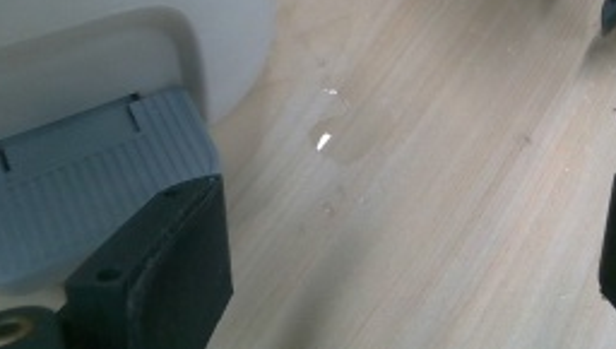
In the real scene, the point at (140, 13) and the point at (388, 169) are separated by 10.0 centimeters, point to point.
In the real scene, the point at (90, 37) and the point at (107, 176) are separated by 3.9 centimeters, point to point.
In the real scene, the point at (289, 116) and the point at (13, 318) are separated by 13.5 centimeters, point to point.
Along the camera's viewing axis, the point at (22, 282) is 13.2 centimeters out.
The point at (388, 169) sits 18.6 centimeters from the camera.
